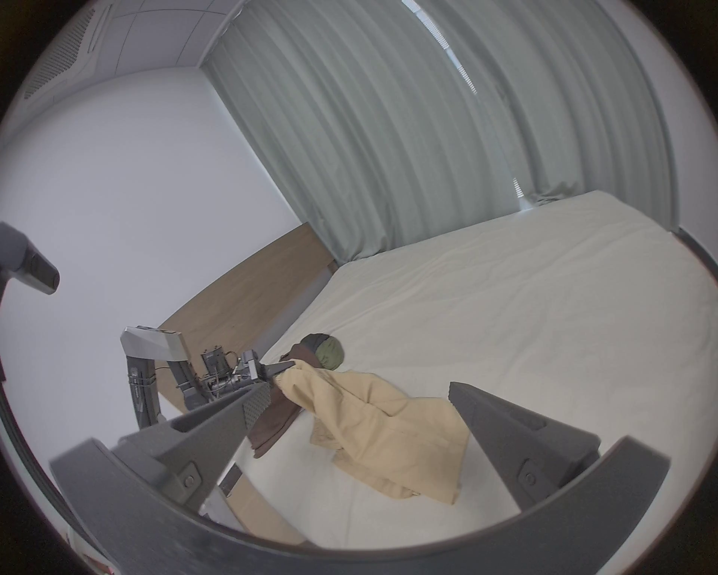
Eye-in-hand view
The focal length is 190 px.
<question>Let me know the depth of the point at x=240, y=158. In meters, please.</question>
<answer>approx. 1.203 m</answer>
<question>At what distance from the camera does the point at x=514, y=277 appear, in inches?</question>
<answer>approx. 21.4 in</answer>
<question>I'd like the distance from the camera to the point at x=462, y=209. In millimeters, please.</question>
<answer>approx. 1065 mm</answer>
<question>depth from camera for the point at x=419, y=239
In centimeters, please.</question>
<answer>approx. 130.4 cm</answer>
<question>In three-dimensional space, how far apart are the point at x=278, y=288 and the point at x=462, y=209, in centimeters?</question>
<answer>approx. 127.8 cm</answer>
